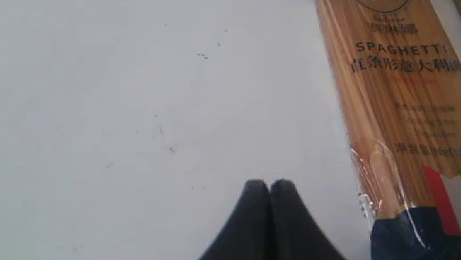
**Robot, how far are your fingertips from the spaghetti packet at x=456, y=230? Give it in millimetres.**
81

